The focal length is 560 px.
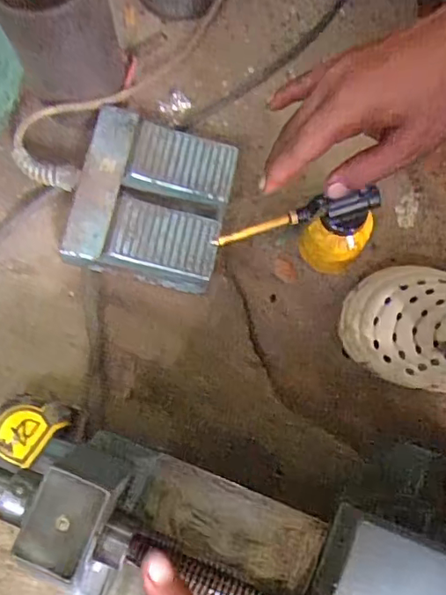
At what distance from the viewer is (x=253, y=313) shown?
22.97 inches

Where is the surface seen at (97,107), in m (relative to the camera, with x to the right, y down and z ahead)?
(-0.138, -0.206, 0.618)

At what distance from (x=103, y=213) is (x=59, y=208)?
0.271ft

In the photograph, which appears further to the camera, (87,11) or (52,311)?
(52,311)

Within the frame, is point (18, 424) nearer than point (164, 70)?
Yes

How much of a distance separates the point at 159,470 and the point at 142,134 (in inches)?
14.09

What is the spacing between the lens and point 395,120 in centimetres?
33.1

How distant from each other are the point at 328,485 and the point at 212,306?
8.30 inches

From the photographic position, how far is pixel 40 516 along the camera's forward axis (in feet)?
1.133

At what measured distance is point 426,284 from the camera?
537mm

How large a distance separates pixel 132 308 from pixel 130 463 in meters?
0.206

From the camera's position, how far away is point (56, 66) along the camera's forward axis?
1.859 feet

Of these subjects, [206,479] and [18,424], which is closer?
[206,479]

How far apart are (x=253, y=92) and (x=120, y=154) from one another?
195 millimetres

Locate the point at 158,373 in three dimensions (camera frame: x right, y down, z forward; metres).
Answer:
(-0.065, 0.077, 0.555)

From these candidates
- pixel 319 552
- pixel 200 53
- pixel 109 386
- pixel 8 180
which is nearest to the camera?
pixel 319 552

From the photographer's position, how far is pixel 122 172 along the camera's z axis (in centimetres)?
57.6

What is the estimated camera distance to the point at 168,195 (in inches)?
23.89

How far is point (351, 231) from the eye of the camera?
1.708ft

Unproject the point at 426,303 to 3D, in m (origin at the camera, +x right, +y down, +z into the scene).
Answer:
(0.191, 0.006, 0.528)

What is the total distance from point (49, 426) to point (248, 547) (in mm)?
225

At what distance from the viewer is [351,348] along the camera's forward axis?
0.522 m

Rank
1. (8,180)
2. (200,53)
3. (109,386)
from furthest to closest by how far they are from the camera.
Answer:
(200,53), (8,180), (109,386)
